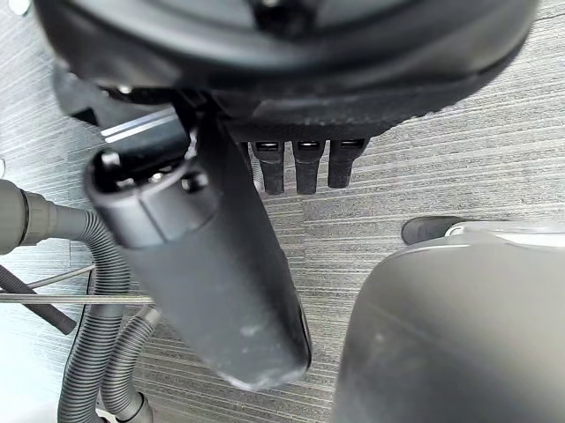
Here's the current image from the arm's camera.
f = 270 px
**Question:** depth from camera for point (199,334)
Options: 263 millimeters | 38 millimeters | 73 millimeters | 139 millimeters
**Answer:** 73 millimeters

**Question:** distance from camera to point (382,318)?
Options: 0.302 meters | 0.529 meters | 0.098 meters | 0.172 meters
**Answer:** 0.172 meters

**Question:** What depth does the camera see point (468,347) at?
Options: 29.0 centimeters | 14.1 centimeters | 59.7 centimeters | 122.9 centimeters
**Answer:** 14.1 centimeters

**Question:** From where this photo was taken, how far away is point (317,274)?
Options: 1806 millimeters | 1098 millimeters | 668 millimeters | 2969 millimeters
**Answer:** 668 millimeters

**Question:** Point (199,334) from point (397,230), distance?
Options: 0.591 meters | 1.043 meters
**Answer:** 0.591 meters

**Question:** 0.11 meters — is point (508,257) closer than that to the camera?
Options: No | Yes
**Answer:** No

